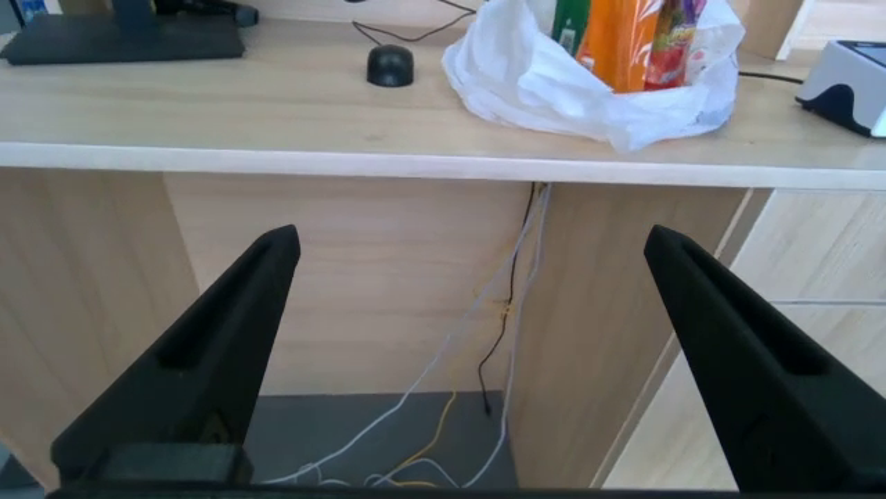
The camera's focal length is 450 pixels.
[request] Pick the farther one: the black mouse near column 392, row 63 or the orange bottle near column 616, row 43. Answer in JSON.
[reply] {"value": "black mouse"}
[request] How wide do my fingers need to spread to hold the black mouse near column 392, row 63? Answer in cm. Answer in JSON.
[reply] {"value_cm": 4.8}
